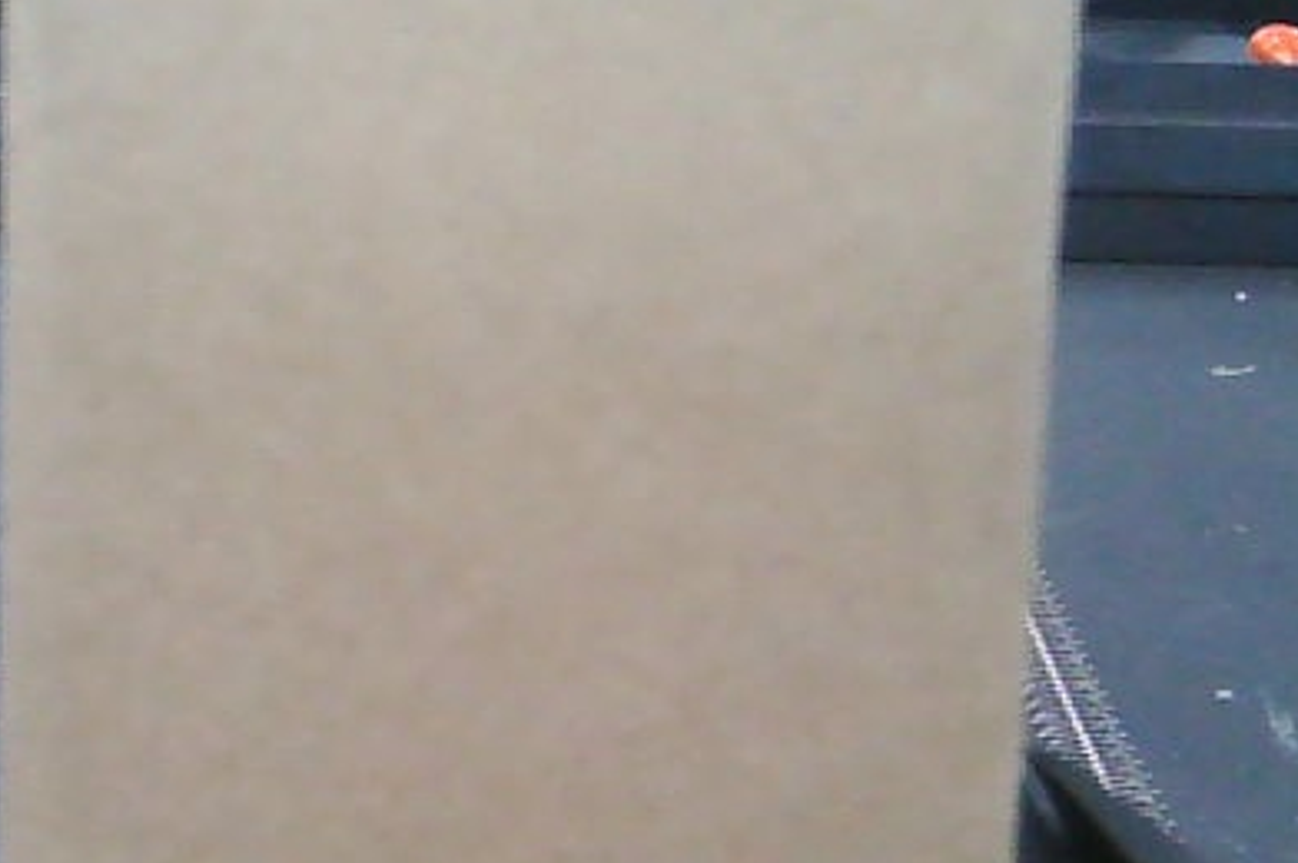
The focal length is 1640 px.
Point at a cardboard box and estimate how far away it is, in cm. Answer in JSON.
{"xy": [529, 340], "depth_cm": 7.6}
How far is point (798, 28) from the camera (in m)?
0.076
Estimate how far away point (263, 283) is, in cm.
7.6
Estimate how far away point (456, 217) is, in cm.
7.5
